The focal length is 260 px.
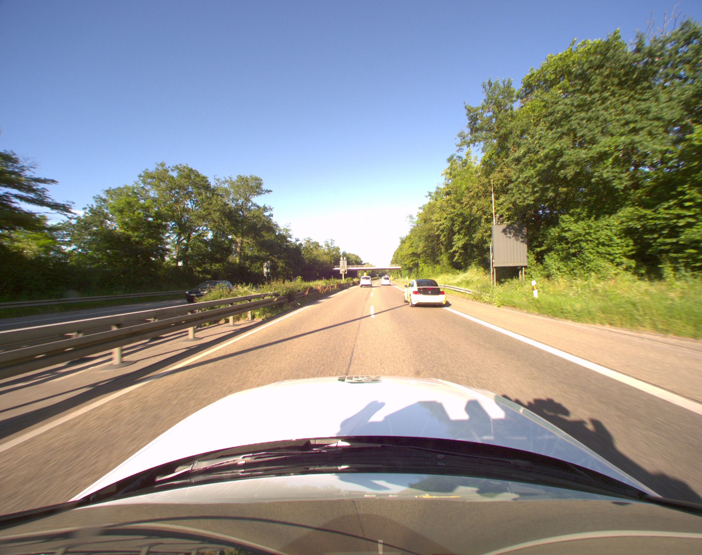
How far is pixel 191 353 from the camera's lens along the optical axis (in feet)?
17.6

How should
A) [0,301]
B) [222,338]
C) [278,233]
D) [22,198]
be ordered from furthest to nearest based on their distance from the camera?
[278,233], [22,198], [0,301], [222,338]

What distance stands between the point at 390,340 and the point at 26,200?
2302 centimetres

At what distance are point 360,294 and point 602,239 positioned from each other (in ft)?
51.8

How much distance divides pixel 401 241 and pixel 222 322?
193ft

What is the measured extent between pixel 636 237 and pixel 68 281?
33.5 meters

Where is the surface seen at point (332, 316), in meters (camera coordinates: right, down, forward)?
(-0.93, 1.59, 10.45)

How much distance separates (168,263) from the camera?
31.4 meters

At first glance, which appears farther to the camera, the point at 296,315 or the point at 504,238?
the point at 504,238

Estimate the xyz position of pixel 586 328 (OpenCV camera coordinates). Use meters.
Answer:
(6.76, 1.53, 7.69)

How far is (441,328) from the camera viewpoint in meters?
7.90

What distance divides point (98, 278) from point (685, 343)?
31627 mm

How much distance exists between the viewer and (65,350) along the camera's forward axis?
12.4ft

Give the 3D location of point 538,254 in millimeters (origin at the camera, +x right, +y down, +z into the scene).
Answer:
(12429, -1451, 17864)

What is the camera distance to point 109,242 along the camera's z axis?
892 inches

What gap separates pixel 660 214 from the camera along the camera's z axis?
374 inches

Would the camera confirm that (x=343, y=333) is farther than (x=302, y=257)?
No

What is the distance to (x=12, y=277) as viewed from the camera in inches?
641

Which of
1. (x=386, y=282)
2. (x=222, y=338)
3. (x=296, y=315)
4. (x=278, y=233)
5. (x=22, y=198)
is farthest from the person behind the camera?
(x=278, y=233)

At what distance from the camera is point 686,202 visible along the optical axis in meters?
8.43

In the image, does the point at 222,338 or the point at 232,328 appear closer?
the point at 222,338

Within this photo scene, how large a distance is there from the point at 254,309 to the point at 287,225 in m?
57.7

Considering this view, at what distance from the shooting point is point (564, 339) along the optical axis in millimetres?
6415
